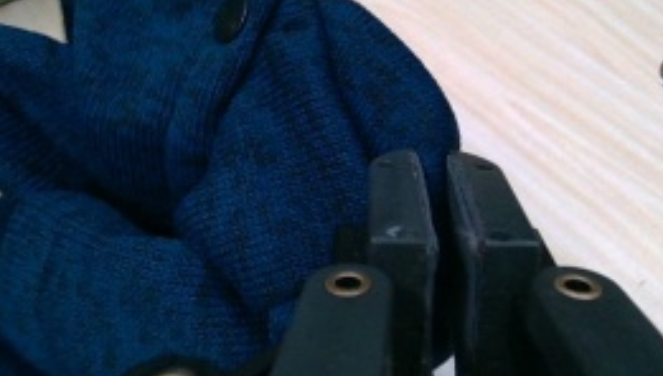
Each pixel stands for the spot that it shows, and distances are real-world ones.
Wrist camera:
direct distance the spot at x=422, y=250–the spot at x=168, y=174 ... 6.5cm
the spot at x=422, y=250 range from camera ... 7.4cm
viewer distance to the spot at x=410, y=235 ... 7.6cm
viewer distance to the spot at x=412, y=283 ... 7.5cm
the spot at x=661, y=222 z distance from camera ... 23.9cm
